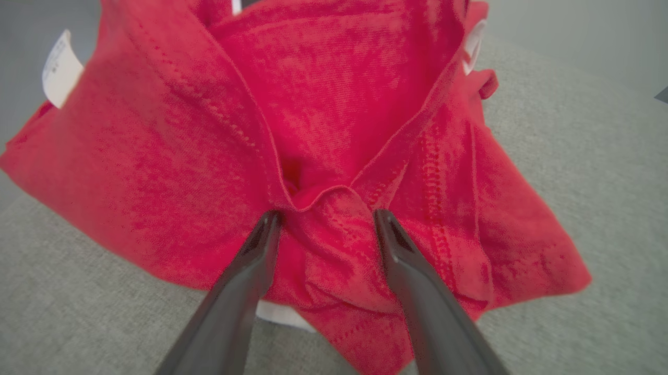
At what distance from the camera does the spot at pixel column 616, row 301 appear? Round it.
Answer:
I'd say 11 centimeters.
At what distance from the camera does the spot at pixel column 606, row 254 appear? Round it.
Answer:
I'd say 12 centimeters.
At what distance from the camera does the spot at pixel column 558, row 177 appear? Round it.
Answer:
I'd say 14 centimeters.
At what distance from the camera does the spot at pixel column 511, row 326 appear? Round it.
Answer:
I'd say 10 centimeters.
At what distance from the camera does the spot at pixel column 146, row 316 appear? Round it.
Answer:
I'd say 10 centimeters.
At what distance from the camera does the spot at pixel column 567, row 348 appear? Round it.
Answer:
I'd say 10 centimeters.
